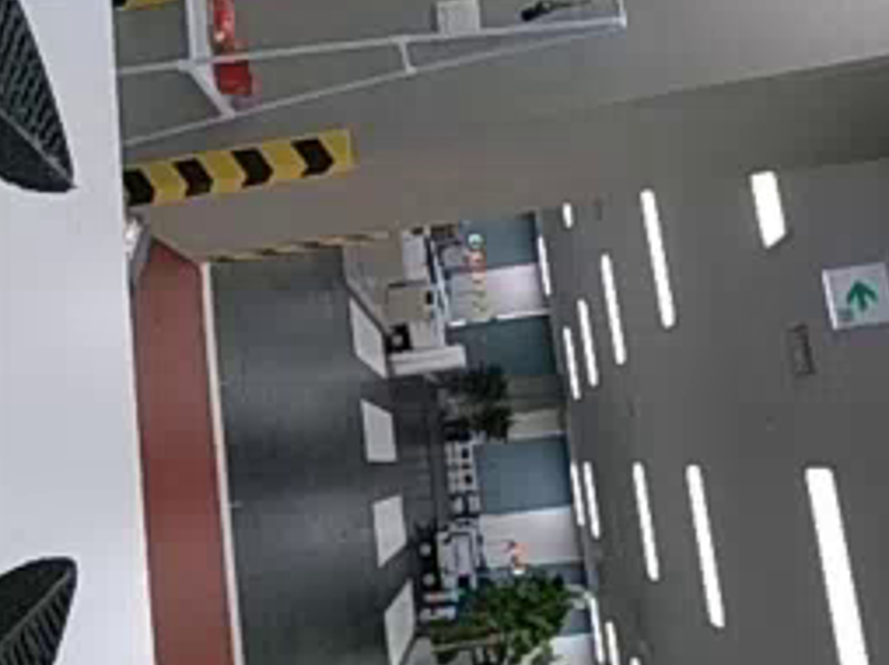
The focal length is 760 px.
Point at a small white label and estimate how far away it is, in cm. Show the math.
Pixel: (862, 302)
Edges: (858, 269), (866, 324)
Size in pixels = √((866 - 858)² + (324 - 269)²) = 56 px
Real size ≈ 21.1 cm
Depth = focal length · real size / size in pixels = 760 · 21.1 / 56 = 286.4 cm
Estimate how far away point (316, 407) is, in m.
5.10
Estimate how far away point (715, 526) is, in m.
5.80
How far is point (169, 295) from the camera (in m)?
2.89
